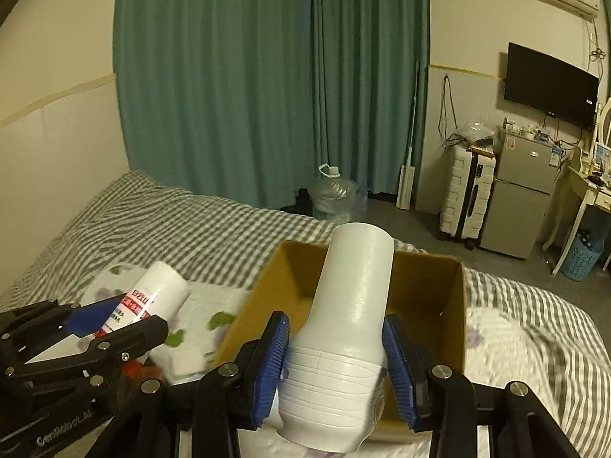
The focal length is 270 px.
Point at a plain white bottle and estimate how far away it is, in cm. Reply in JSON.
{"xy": [334, 371], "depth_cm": 9.1}
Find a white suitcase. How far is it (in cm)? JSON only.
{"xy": [465, 205], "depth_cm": 153.4}
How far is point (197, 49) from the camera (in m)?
0.936
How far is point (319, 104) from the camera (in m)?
1.985
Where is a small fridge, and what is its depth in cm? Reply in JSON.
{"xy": [527, 168], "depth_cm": 124.4}
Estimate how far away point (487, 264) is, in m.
1.544
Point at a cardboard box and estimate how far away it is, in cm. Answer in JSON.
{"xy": [428, 286], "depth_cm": 31.2}
